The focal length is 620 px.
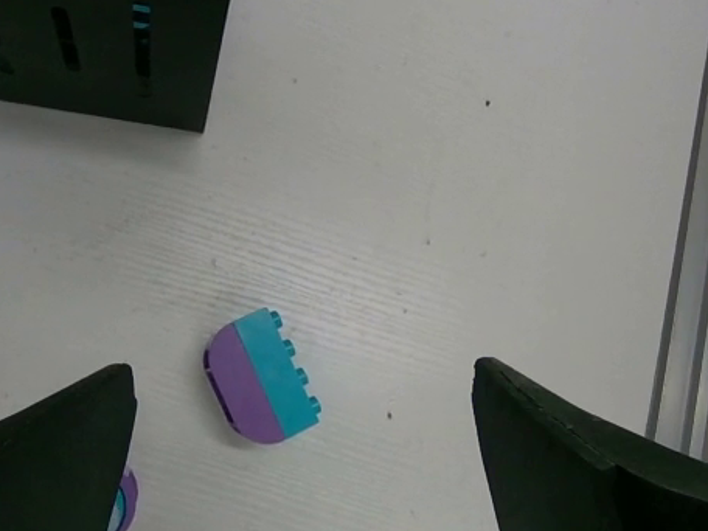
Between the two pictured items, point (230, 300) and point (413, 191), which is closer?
point (230, 300)

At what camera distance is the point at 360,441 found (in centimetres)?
33.8

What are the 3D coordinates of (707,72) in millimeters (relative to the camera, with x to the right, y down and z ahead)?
(269, -147, 485)

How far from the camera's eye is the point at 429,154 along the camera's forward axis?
0.387 meters

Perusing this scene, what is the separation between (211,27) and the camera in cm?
24.1

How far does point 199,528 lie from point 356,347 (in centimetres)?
12.7

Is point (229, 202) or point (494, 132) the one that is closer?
point (229, 202)

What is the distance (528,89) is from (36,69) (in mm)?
300

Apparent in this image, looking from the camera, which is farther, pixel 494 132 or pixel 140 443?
pixel 494 132

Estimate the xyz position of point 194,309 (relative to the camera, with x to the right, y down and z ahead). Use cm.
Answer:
(-8.5, 2.4, 32.3)

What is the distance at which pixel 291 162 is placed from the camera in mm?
357

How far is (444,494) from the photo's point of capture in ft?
1.139

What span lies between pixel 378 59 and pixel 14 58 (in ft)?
0.679

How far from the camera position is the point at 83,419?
11.4 centimetres

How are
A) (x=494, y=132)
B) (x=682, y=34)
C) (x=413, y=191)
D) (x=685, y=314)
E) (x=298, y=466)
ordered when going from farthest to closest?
(x=682, y=34) → (x=685, y=314) → (x=494, y=132) → (x=413, y=191) → (x=298, y=466)

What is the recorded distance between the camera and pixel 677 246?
0.440m

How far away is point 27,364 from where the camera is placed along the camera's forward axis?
293 millimetres

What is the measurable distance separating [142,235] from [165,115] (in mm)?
64

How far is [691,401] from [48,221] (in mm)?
426

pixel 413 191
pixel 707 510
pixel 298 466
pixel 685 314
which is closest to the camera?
pixel 707 510

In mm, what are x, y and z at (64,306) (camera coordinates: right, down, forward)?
(-147, 21, 303)

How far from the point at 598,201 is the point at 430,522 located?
23.7cm

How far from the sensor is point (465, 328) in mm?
371
